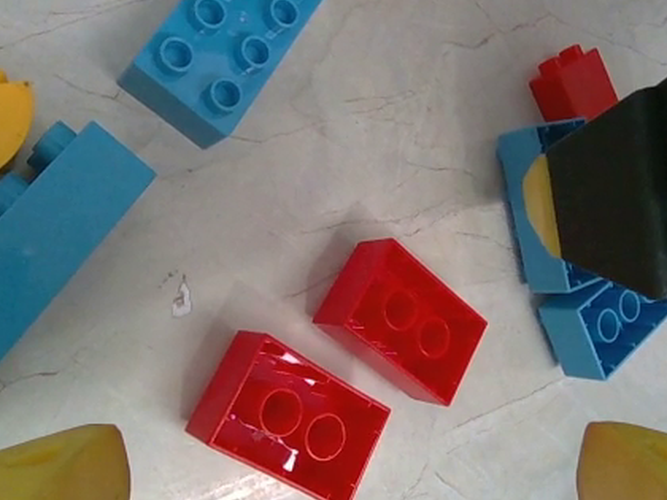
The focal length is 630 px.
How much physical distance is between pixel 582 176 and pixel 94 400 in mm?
153

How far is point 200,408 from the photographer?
17.5 cm

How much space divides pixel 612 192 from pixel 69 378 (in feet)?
0.520

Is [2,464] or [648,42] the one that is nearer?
[2,464]

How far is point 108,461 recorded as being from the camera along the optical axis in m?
0.089

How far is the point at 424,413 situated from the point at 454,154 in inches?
3.79

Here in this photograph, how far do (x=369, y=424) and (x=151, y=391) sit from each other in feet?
0.206

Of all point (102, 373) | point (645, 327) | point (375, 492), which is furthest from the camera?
point (645, 327)

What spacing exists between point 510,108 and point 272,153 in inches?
4.40

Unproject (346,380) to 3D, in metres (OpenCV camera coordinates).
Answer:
(0.004, 0.042, 0.205)

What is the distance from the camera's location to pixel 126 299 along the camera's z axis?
0.567 feet

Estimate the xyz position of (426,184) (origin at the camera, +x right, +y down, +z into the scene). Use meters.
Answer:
(0.034, -0.024, 0.229)

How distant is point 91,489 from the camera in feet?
0.275

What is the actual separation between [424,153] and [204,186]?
0.086 m

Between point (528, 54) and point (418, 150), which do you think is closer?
point (418, 150)

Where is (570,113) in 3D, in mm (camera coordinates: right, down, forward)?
(99, -57, 254)

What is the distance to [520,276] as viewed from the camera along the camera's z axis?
25.0 centimetres

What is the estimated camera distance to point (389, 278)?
0.194 metres

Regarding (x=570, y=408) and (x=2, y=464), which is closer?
(x=2, y=464)

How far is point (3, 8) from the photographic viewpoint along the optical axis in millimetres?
161

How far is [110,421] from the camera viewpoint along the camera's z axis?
16.9 cm

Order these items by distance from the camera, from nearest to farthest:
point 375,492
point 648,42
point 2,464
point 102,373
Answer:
point 2,464 < point 102,373 < point 375,492 < point 648,42

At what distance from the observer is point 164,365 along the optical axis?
177 mm
